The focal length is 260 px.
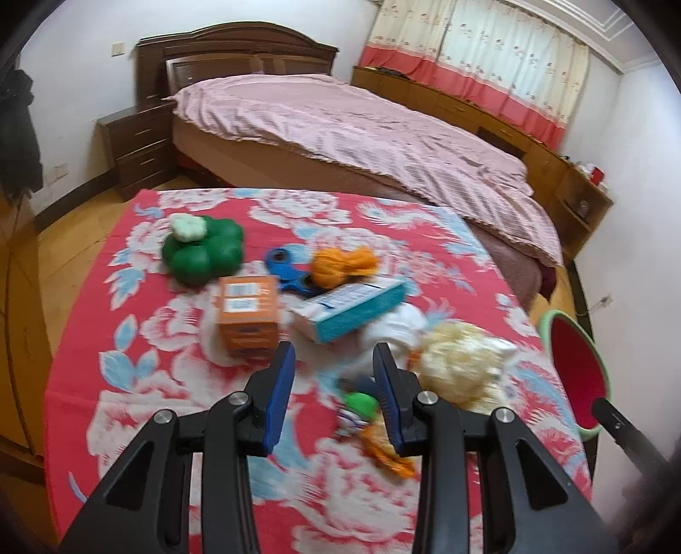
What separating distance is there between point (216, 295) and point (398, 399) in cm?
20.1

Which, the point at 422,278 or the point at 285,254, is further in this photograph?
the point at 422,278

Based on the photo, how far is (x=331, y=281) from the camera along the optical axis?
0.772ft

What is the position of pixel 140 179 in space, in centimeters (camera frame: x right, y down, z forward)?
(-114.8, -59.9, 111.8)

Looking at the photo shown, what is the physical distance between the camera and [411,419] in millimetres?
71

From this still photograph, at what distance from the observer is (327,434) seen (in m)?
0.168

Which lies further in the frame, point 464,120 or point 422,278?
point 464,120

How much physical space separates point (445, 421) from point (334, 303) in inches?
5.75

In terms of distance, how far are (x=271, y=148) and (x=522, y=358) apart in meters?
0.954

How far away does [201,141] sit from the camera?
102.4cm

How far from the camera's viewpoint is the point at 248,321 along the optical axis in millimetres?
164

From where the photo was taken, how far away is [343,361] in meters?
0.213

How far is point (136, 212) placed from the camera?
0.286 meters

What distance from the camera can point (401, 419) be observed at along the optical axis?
71 mm

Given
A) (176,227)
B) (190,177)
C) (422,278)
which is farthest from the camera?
(190,177)

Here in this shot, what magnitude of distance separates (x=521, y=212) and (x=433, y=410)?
823 mm

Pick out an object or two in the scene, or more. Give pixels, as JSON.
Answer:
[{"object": "worktop", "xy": [127, 409]}]

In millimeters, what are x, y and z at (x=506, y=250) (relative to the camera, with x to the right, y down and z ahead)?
(481, -90, 629)
